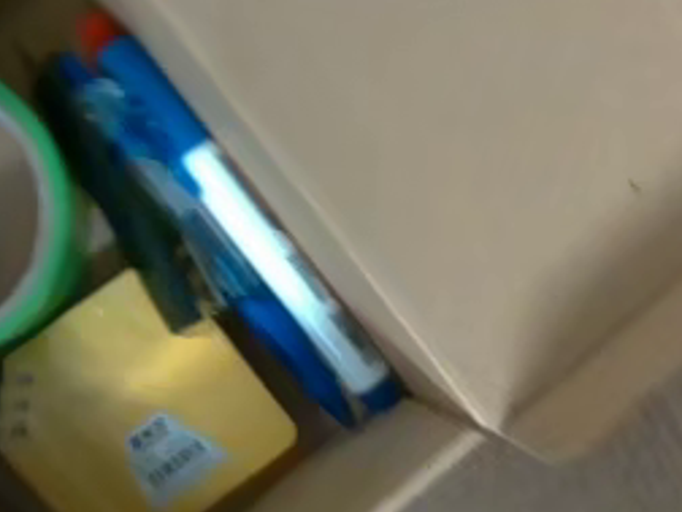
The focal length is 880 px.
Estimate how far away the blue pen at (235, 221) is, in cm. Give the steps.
Physical size: about 15.4 cm
Opposite edges: (81, 21), (380, 409)
Apparent size = sqrt((380 - 81)^2 + (409 - 21)^2) = 490 px
Distance = focal length * physical size / apparent size = 880 * 15.4 / 490 = 27.7 cm
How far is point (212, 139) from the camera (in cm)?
27.1
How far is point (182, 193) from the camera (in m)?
0.270
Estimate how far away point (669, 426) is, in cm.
35.1
